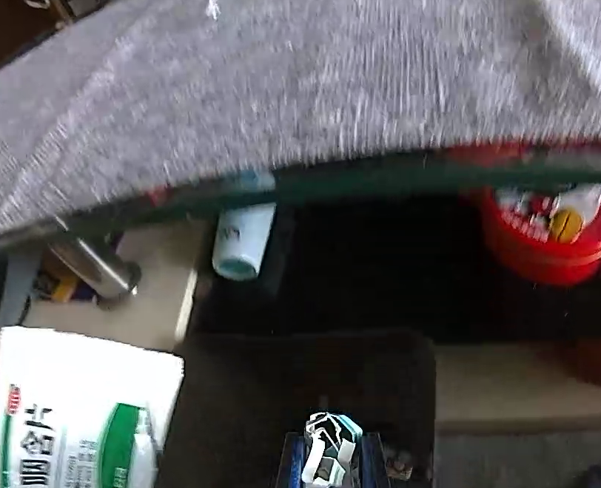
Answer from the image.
Prompt: what is distance between the spot at (266,312) and the spot at (385,86)
Report lengths in metres. Leave out the unit.
Response: 0.211

Prompt: what is distance between the spot at (573,46) and the spot at (442,245)
Report lengths in metres. Leave out the unit.
Response: 0.194

Prompt: what is distance between the spot at (288,418) and the spot at (300,92)
Report lengths in metres. Leave out the unit.
Response: 0.189

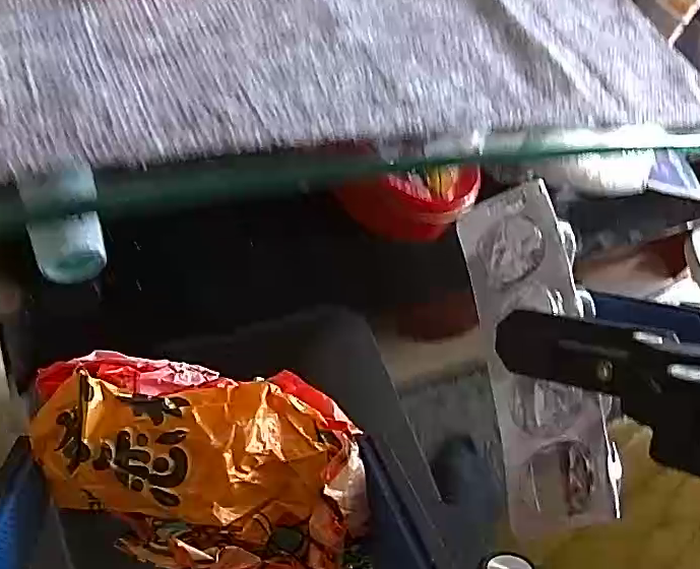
Prompt: what is distance between the spot at (350,121) and the spot at (324,326)
Report lengths in metres. Leave out the unit.
Response: 0.160

Prompt: what is distance between the spot at (646,294) and the spot at (194,227)
Report lengths in metres. Leave out the unit.
Response: 0.702

Prompt: what is distance between the spot at (455,480) and the spot at (106,404)
Report lengths in metres. Leave out the unit.
Response: 0.518

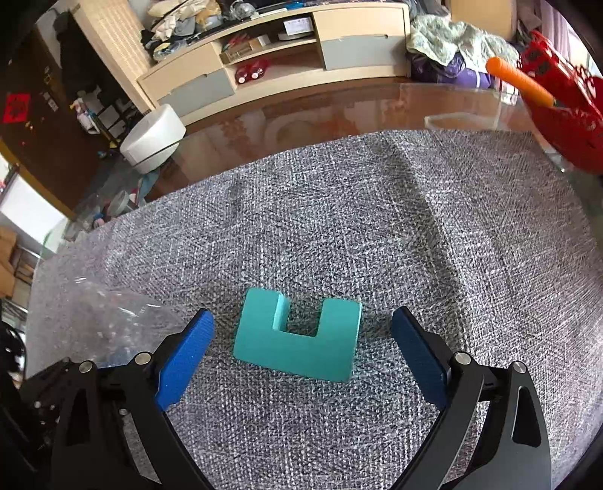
Prompt: what is distance between the spot at (489,206) and the spot at (135,236)
Report lengths in metres. Leave out the unit.
Response: 0.316

Prompt: what is distance between the spot at (179,72) and the spot at (188,376)
Report lengths in metres. Leave out the unit.
Response: 1.389

Prompt: what is distance between the spot at (441,300) and the spot at (484,178)
Report lengths in metres. Leave out the unit.
Response: 0.112

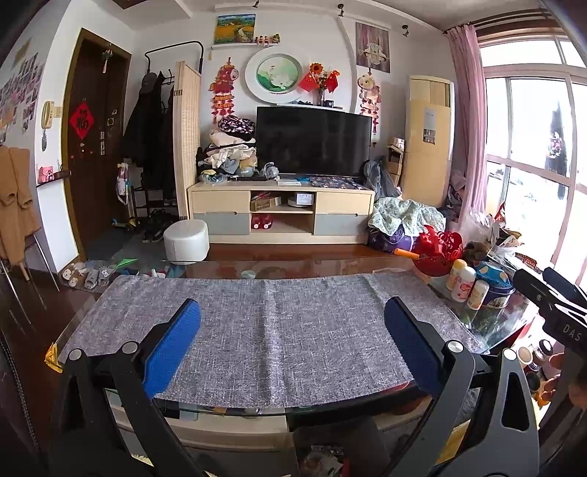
Prompt: what is distance between the spot at (431,117) and the spot at (219,261)
Report lengths in metres. Leave out the unit.
Response: 2.170

Prompt: what is distance between the spot at (188,246) and the spot at (239,231)
Report lengths in metres. Leave out the unit.
Response: 0.511

Prompt: what is distance between the spot at (302,162) and the spot at (327,106)
Report lengths in metres. Leave out the unit.
Response: 0.643

